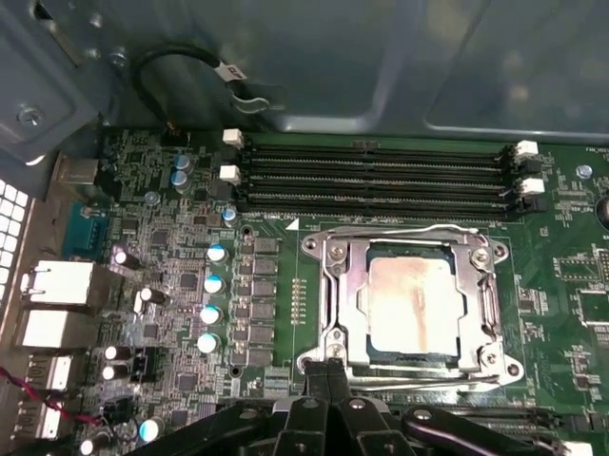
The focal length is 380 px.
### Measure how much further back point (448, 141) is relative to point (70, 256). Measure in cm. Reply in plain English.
Point (448, 141) sits 3 centimetres further back.

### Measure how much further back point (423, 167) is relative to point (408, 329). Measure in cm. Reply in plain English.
Point (423, 167) sits 3 centimetres further back.

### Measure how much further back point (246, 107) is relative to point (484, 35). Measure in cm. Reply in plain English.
Point (246, 107) sits 5 centimetres further back.

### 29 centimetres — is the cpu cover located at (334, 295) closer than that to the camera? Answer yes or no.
Yes

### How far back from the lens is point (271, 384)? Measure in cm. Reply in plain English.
Depth: 17 centimetres.

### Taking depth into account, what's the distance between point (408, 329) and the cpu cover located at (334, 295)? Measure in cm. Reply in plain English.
Just about 4 centimetres.

